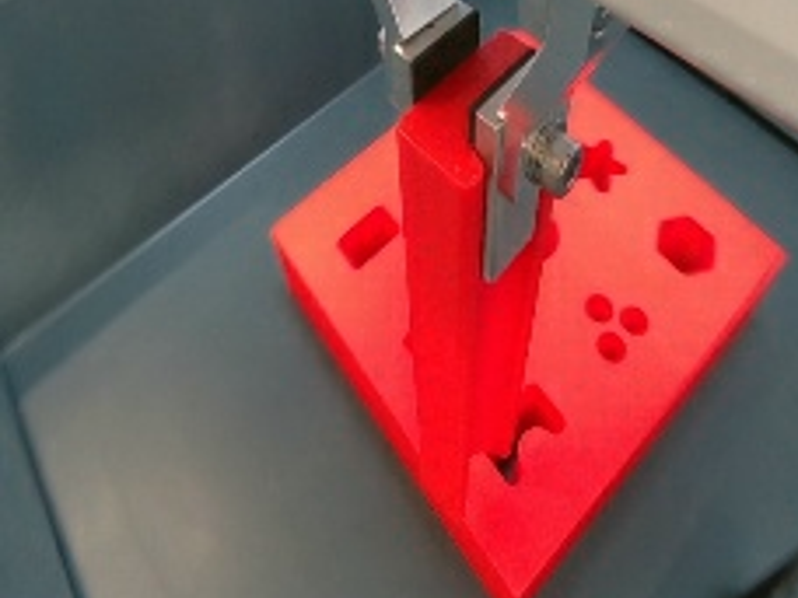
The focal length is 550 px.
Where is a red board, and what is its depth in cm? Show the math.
Location: (649, 271)
Opposite edges: (344, 170), (650, 437)
Size in pixels = √((650 - 344)² + (437 - 170)²) = 406 px
True size ≈ 22.8 cm
Depth = focal length · true size / size in pixels = 550 · 22.8 / 406 = 30.9 cm
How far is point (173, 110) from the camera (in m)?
0.394
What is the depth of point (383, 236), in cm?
36.7
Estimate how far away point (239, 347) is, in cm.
37.4
